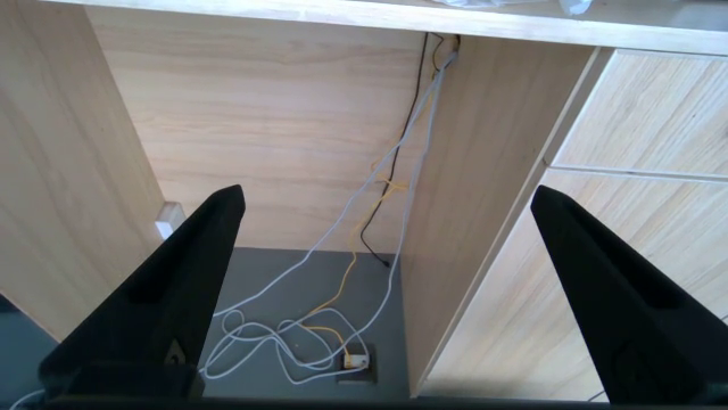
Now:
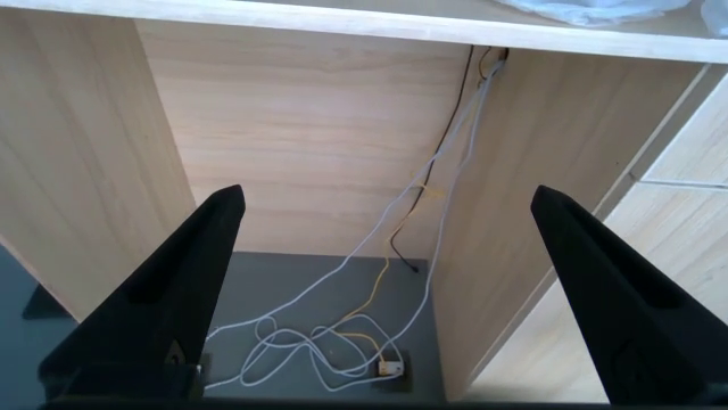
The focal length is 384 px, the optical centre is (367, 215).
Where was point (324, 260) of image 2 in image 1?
[292, 254]
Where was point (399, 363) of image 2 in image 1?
[365, 356]
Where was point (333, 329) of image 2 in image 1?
[300, 323]
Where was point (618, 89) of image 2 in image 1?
[536, 76]
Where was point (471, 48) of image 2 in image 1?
[425, 38]
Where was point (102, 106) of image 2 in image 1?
[48, 97]
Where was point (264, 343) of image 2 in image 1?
[230, 336]
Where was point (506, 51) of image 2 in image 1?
[458, 41]
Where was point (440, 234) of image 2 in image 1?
[408, 228]
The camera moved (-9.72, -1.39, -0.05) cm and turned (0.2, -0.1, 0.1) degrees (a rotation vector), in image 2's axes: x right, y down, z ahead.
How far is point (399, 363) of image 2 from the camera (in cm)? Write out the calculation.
Same point in image 1: (365, 356)
Lens distortion: small
Corrected for the turn = (365, 356) rotated by (-0.2, 0.1, -0.1) degrees = (366, 358)
Disparity in x = 366 - 399 = -33 px
Pixels from centre = 366 - 367 = -1 px
Depth = (focal length × move right - pixels from centre × move ahead) / disparity = (384 × (-9.72) - (-1) × (-0.05)) / (-33) = (-3732.48 - 0.05) / (-33) = -3732.53 / (-33) = 113.1 cm
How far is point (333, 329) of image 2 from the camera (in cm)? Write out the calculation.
Same point in image 1: (300, 323)
Lens distortion: small
Corrected for the turn = (300, 323) rotated by (-0.2, 0.1, -0.1) degrees = (301, 325)
Disparity in x = 301 - 333 = -32 px
Pixels from centre = 301 - 367 = -66 px
Depth = (focal length × move right - pixels from centre × move ahead) / disparity = (384 × (-9.72) - (-66) × (-0.05)) / (-32) = (-3732.48 - 3.3) / (-32) = -3735.78 / (-32) = 116.7 cm
